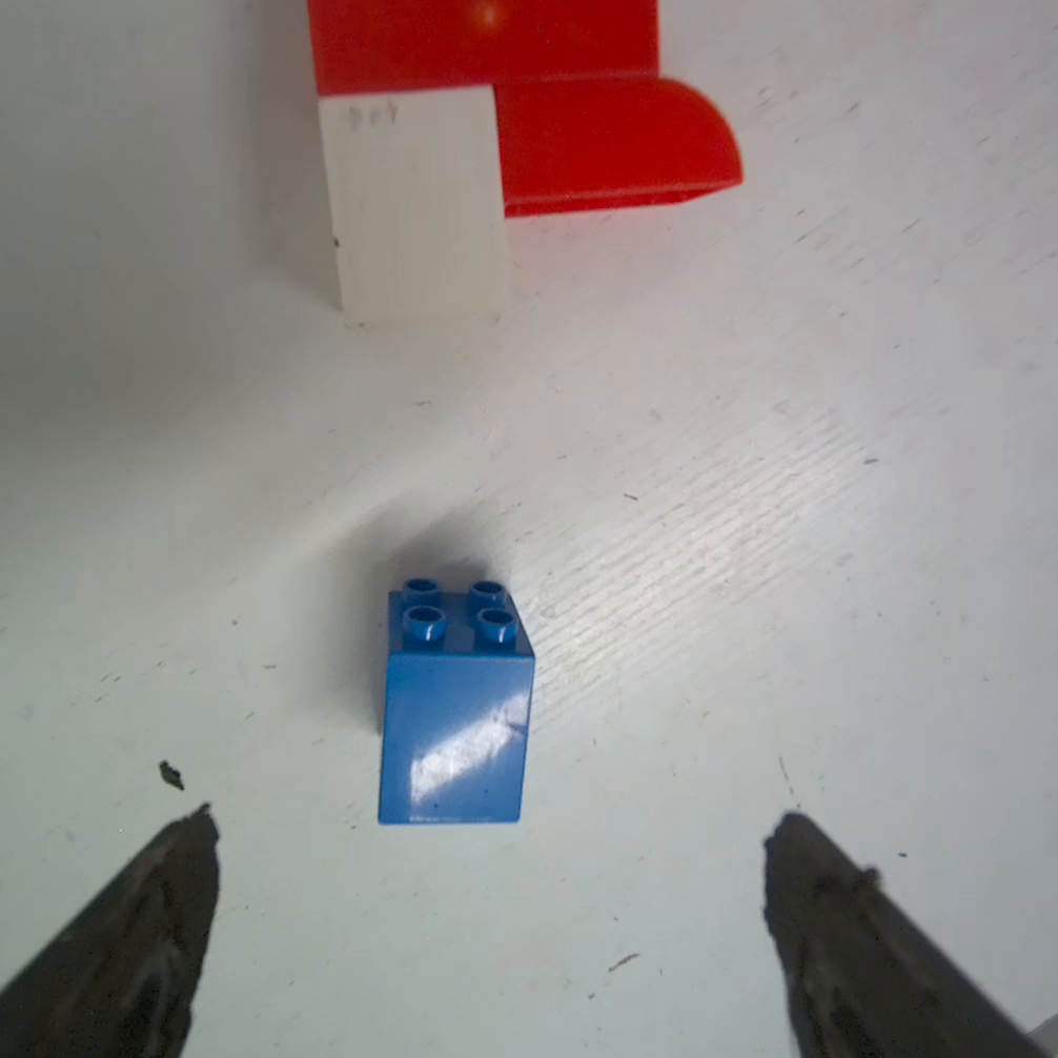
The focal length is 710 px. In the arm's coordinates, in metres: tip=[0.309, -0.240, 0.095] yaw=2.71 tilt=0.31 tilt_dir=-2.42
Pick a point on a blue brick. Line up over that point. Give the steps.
Blue brick: at (454, 707)
Where the gripper would land: (461, 663)
Gap right in the picture ≈ -0.001 m
Gap up in the picture ≈ -0.009 m
Picture right, in the arm's axes = (cos(yaw), sin(yaw)) = (cos(2.71), sin(2.71)) = (-0.908, 0.418)
Picture up, in the arm's axes = (-sin(yaw), cos(yaw)) = (-0.418, -0.908)
Move = gap right × picture right + gap up × picture up = -0.001 × (-0.908, 0.418) + (-0.009) × (-0.418, -0.908) = (0.005, 0.008) m
Goal = tip + move = (0.309, -0.240) + (0.005, 0.008) = (0.314, -0.232) m
Length of the move = √(0.005² + 0.008²) = 0.009 m
Already lined up (within 0.02 m)? 0.009 < 0.02, so yes
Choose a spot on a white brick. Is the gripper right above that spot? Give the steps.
White brick: at (412, 207)
Where the gripper would land: (461, 663)
Gap right in the picture ≈ -0.008 m
Gap up in the picture ≈ 0.084 m
Picture right, in the arm's axes = (cos(yaw), sin(yaw)) = (cos(2.71), sin(2.71)) = (-0.908, 0.418)
Picture up, in the arm's axes = (-sin(yaw), cos(yaw)) = (-0.418, -0.908)
Move = gap right × picture right + gap up × picture up = -0.008 × (-0.908, 0.418) + 0.084 × (-0.418, -0.908) = (-0.028, -0.080) m
Goal = tip + move = (0.309, -0.240) + (-0.028, -0.080) = (0.281, -0.320) m
Length of the move = √((-0.028)² + (-0.080)²) = 0.085 m
Lined up (within 0.02 m)? 0.085 ≥ 0.02, so no
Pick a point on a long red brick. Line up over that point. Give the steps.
Long red brick: at (481, 23)
Where the gripper would land: (461, 663)
Gap right in the picture ≈ 0.005 m
Gap up in the picture ≈ 0.115 m
Picture right, in the arm's axes = (cos(yaw), sin(yaw)) = (cos(2.71), sin(2.71)) = (-0.908, 0.418)
Picture up, in the arm's axes = (-sin(yaw), cos(yaw)) = (-0.418, -0.908)
Move = gap right × picture right + gap up × picture up = 0.005 × (-0.908, 0.418) + 0.115 × (-0.418, -0.908) = (-0.053, -0.102) m
Goal = tip + move = (0.309, -0.240) + (-0.053, -0.102) = (0.256, -0.342) m
Length of the move = √((-0.053)² + (-0.102)²) = 0.115 m
Already lined up (within 0.02 m)? 0.115 ≥ 0.02, so no
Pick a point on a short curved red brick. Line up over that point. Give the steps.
Short curved red brick: at (612, 149)
Where the gripper would land: (461, 663)
Gap right in the picture ≈ 0.031 m
Gap up in the picture ≈ 0.096 m
Picture right, in the arm's axes = (cos(yaw), sin(yaw)) = (cos(2.71), sin(2.71)) = (-0.908, 0.418)
Picture up, in the arm's axes = (-sin(yaw), cos(yaw)) = (-0.418, -0.908)
Move = gap right × picture right + gap up × picture up = 0.031 × (-0.908, 0.418) + 0.096 × (-0.418, -0.908) = (-0.068, -0.074) m
Goal = tip + move = (0.309, -0.240) + (-0.068, -0.074) = (0.241, -0.314) m
Length of the move = √((-0.068)² + (-0.074)²) = 0.100 m
Already lined up (within 0.02 m)? 0.100 ≥ 0.02, so no
